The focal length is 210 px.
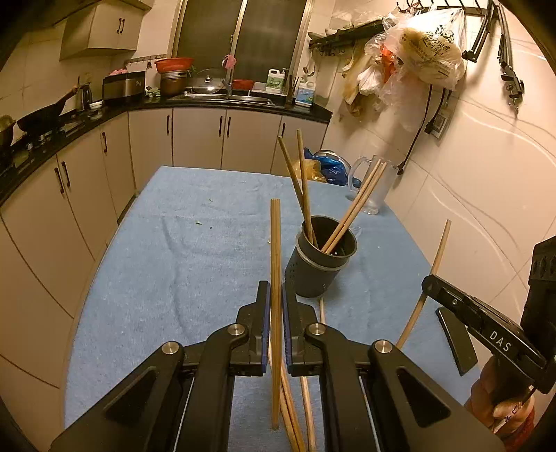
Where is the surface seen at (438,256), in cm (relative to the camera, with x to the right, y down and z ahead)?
(15.0, 2.3, 15.6)

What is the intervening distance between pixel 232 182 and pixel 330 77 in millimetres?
1315

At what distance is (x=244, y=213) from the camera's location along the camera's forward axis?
43.3 cm

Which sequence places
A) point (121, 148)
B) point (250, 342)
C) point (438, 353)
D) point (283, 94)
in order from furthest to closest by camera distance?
point (283, 94), point (121, 148), point (438, 353), point (250, 342)

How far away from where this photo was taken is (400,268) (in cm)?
40.7

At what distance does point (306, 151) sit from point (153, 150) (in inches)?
41.66

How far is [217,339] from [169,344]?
0.76 inches

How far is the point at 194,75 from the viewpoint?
4.560 ft

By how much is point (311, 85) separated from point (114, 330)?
190.5cm

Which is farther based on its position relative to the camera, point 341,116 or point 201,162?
point 201,162

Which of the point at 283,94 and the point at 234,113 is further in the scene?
the point at 283,94

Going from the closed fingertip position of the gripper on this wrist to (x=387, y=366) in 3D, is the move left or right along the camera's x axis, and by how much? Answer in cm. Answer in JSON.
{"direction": "right", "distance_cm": 3.8}

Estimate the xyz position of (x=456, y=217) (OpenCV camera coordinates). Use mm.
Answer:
(531, -42, 463)

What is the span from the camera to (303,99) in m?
1.525

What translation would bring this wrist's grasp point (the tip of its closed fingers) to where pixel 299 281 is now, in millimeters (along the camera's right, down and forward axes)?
(33, 37, 169)

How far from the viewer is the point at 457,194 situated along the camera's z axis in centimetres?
45.5

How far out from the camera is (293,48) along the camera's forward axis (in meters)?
1.387

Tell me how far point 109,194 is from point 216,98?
1.007 m

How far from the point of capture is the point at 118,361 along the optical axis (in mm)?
168

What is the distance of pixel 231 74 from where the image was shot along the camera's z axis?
4.478ft

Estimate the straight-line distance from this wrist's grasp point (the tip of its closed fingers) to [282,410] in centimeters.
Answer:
17.3

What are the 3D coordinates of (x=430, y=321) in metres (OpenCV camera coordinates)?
(0.296, 0.173, 0.306)

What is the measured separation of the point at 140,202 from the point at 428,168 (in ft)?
2.759

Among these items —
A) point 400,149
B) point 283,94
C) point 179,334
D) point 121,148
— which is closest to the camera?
point 179,334

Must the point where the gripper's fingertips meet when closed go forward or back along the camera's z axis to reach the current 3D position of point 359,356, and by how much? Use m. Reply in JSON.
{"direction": "back", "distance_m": 0.065}

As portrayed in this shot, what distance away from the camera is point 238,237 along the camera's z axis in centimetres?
37.9

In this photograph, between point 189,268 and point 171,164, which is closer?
point 189,268
